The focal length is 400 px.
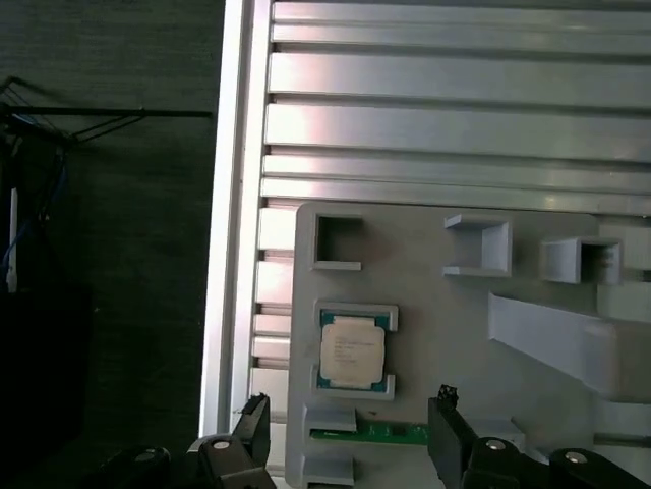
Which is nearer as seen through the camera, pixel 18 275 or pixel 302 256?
pixel 302 256

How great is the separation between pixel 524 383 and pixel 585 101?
8.30 inches

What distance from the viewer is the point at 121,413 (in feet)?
3.77

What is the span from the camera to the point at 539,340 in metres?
0.22

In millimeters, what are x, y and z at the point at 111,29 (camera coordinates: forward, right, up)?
(1193, -638, 661)

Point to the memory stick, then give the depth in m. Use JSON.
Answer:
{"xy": [371, 433], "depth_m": 0.270}

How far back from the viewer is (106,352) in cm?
115.9

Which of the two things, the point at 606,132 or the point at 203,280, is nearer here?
the point at 606,132

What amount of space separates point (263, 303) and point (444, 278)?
13.3 centimetres

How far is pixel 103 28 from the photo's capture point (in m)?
1.20

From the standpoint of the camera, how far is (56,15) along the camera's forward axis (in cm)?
120.9

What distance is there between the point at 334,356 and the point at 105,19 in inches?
53.81

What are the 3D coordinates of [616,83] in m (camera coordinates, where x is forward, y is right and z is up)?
(0.293, 0.215, 0.123)

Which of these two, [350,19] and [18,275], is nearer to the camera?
[350,19]

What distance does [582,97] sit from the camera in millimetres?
294

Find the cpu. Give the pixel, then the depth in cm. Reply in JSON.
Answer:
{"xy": [351, 349], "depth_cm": 27.6}

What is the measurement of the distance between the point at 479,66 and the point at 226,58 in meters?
0.19

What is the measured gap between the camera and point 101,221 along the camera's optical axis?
117.5 centimetres

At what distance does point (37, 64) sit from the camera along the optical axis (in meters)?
1.21

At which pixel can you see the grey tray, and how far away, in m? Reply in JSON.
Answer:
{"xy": [437, 337], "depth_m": 0.289}
